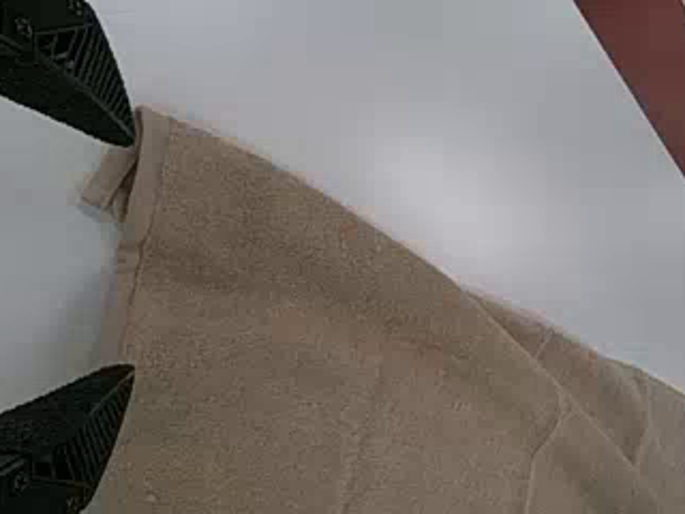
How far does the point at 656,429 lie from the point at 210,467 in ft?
1.643

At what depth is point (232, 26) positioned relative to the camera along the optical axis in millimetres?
299

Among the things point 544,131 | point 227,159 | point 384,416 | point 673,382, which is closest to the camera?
point 227,159

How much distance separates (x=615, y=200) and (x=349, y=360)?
0.383 metres

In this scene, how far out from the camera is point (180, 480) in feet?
0.901

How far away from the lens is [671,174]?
604mm

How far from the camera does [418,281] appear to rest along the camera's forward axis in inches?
14.11

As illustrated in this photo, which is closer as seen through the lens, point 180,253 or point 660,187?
point 180,253

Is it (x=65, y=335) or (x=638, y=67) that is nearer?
(x=65, y=335)

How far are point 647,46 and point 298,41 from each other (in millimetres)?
2625

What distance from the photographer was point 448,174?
0.396m

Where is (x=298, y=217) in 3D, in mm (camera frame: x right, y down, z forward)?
(-29, -26, 306)

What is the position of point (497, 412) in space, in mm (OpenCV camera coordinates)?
(130, 131, 397)

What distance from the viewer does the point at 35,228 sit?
235 millimetres

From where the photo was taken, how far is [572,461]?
0.441 metres

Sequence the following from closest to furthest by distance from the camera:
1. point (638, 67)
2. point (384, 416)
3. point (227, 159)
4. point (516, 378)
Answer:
point (227, 159)
point (384, 416)
point (516, 378)
point (638, 67)

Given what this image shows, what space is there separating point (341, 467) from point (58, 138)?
27.8cm

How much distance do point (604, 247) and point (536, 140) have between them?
0.490 ft

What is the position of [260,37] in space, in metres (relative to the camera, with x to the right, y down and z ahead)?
(-0.056, -0.149, 0.309)

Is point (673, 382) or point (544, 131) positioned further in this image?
point (673, 382)

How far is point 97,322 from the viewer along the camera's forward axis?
0.817 ft

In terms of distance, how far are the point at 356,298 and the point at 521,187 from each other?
21.5cm

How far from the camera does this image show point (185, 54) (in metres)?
0.281
